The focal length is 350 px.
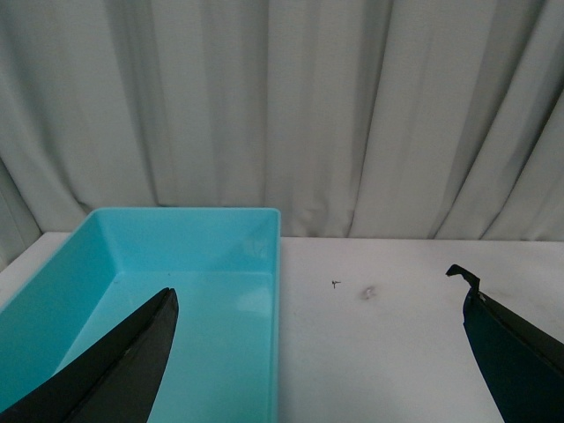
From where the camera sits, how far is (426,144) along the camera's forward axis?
0.457m

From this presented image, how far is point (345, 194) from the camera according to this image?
514 millimetres

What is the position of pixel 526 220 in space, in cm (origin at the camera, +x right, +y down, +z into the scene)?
(38.1, 0.6, 54.2)

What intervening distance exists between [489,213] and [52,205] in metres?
0.678

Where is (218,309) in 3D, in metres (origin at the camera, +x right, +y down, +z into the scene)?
(-0.079, 0.116, 0.437)

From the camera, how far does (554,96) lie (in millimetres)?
431

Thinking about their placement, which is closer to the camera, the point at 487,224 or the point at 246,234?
the point at 246,234

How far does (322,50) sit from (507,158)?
291mm

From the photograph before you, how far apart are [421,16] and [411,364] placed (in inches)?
14.66

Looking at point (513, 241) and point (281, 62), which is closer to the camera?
point (281, 62)

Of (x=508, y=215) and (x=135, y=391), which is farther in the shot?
(x=508, y=215)

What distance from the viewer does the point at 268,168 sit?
0.484 meters

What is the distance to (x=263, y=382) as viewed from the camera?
1.159 ft

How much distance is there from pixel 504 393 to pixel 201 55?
1.363ft

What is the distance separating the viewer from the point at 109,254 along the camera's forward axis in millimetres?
473

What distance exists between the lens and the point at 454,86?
1.361ft

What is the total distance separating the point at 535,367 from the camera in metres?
0.075
